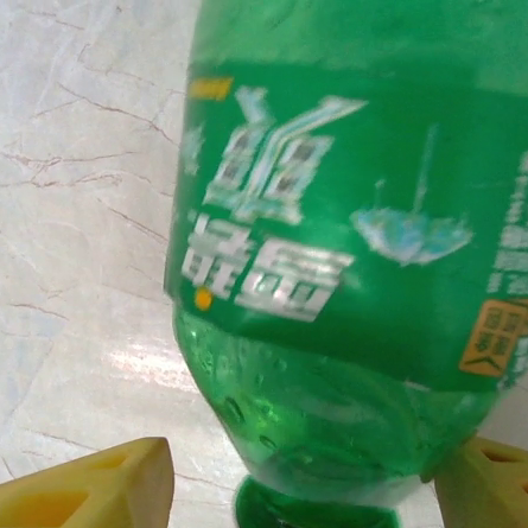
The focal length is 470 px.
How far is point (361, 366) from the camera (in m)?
0.06
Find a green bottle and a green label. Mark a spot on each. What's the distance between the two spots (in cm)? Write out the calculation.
Green bottle: at (398, 163), depth ≈ 5.8 cm
Green label: at (392, 226), depth ≈ 5.9 cm
Gap in the image plane ≈ 0.8 cm
Depth gap = 5.9 - 5.8 = 0.1 cm
Straight-line distance = √(gap in the image plane² + depth gap²) = √(0.8² + 0.1²) = 0.8 cm
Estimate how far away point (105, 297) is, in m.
0.12
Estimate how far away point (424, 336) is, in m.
0.06
